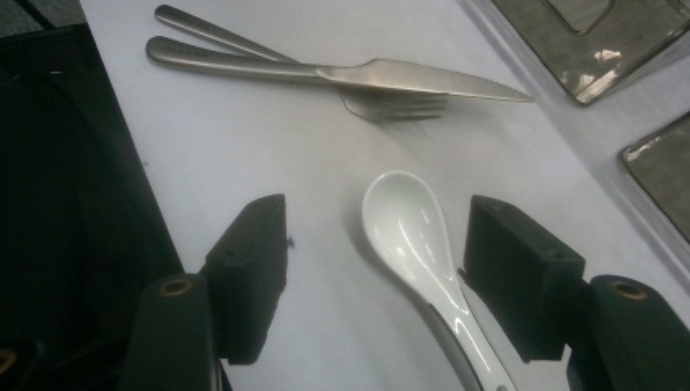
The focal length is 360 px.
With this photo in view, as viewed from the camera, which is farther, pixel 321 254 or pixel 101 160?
pixel 101 160

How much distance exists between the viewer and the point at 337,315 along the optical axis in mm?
176

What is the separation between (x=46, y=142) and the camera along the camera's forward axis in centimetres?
21.7

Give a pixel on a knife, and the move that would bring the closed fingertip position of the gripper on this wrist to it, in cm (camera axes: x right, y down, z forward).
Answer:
(423, 77), offset (3.8, -7.6, 9.5)

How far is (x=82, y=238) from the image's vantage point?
0.205 metres

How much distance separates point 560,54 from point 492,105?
0.180ft

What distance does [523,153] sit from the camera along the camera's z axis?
22.0 centimetres

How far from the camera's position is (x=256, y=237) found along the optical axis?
0.079m

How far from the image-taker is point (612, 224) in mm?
210

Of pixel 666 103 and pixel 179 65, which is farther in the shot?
pixel 666 103

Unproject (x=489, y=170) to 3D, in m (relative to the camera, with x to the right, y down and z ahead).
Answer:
(0.087, -0.015, 0.213)

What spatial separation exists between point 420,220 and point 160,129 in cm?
15.2

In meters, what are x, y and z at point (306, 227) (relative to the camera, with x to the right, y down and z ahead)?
(-0.020, 0.017, 0.189)

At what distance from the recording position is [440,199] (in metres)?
0.203

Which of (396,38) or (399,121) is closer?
(399,121)

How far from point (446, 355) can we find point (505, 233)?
0.117 m

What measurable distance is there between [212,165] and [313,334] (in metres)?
0.105

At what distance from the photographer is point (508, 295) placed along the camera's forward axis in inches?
3.23

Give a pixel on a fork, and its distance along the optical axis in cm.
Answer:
(391, 105), 21.3 cm

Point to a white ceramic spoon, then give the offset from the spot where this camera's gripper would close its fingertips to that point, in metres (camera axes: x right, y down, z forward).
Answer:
[415,237], offset (0.028, 0.015, 0.069)
